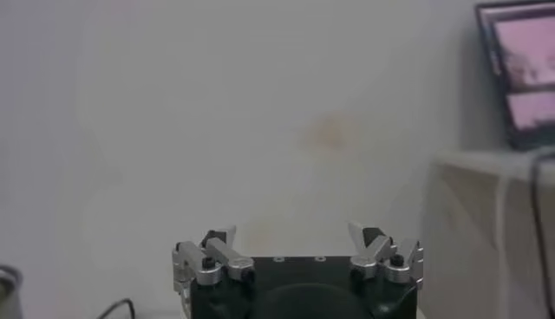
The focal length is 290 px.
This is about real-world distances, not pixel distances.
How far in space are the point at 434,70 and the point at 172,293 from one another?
65.3 cm

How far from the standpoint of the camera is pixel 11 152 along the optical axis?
523mm

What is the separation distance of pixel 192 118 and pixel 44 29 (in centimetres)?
31.2

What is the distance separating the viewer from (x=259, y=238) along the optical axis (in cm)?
54.1

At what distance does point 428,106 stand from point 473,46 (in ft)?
0.466

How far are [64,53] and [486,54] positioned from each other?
750 mm

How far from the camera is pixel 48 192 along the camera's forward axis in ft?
1.739

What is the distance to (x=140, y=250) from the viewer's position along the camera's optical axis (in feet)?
1.766

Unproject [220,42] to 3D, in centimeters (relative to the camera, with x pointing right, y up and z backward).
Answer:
(-10.7, 22.2, -51.7)

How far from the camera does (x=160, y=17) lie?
514mm

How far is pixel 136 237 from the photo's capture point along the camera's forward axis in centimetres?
53.6

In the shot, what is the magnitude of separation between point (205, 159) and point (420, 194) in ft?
1.348

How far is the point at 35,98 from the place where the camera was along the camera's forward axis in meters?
0.518

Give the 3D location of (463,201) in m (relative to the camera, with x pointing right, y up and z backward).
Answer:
(0.354, -0.070, -0.547)

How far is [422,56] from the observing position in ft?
1.735

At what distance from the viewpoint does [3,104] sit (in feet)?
1.697

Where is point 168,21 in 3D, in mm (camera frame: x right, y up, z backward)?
(-202, 261, -515)

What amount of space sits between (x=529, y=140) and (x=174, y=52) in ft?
2.036
